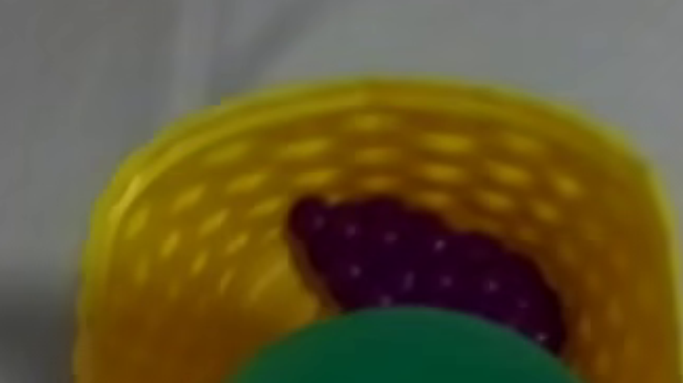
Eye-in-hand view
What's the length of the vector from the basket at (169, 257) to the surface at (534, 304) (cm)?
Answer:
14.6 centimeters or so.
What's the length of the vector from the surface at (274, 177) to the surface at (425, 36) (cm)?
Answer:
12.7 centimeters or so.
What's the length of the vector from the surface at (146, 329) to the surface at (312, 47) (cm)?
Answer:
18.1 centimeters or so.
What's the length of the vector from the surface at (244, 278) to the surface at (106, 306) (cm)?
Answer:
9.9 centimeters or so.
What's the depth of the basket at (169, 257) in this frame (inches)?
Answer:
It's about 12.1 inches away.
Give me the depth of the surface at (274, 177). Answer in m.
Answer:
0.325 meters from the camera.
